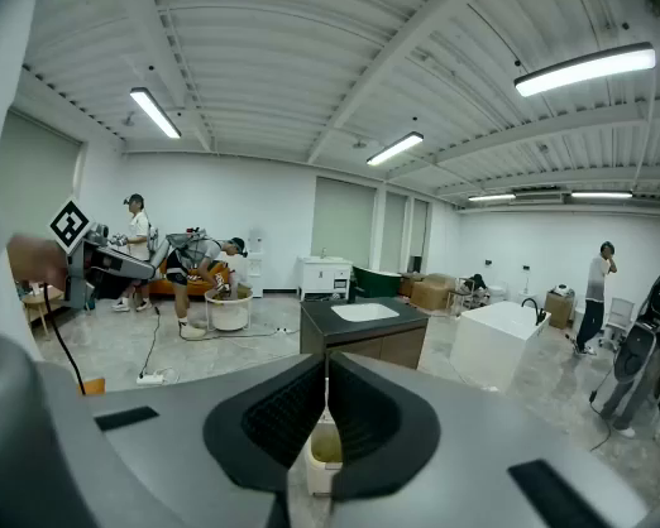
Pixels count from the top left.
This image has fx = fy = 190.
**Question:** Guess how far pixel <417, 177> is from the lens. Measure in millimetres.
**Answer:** 4116 millimetres, roughly.

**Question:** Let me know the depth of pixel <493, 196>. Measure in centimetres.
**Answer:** 338.7 centimetres from the camera.

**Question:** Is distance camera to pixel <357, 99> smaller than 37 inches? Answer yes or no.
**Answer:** No

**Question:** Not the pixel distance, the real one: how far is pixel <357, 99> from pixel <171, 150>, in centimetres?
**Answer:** approx 345.3 centimetres

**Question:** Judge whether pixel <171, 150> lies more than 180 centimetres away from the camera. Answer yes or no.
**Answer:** Yes

